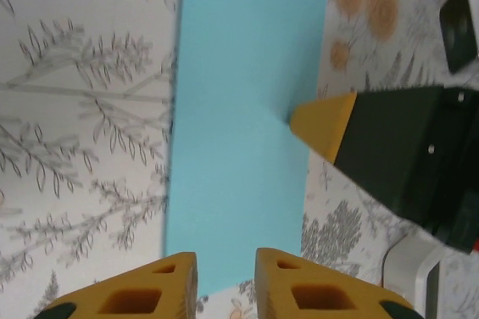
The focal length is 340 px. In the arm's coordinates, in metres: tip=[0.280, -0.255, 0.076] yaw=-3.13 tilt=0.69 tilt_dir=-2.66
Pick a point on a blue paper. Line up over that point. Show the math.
Blue paper: pixel (253, 2)
Where the gripper would land: (136, 204)
Error right in the image ≈ 0.066 m
Error up in the image ≈ 0.092 m
Image right, in the arm's axes = (cos(yaw), sin(yaw)) = (cos(-3.13), sin(-3.13)) = (-1.000, -0.012)
Image up, in the arm's axes = (-sin(yaw), cos(yaw)) = (0.012, -1.000)
Move = error right × image right + error up × image up = 0.066 × (-1.000, -0.012) + 0.092 × (0.012, -1.000) = (-0.065, -0.093) m
Goal = tip + move = (0.280, -0.255) + (-0.065, -0.093) = (0.215, -0.348) m
Length of the move = √((-0.065)² + (-0.093)²) = 0.113 m
Lined up before the move (within 0.02 m)? 0.113 ≥ 0.02, so no
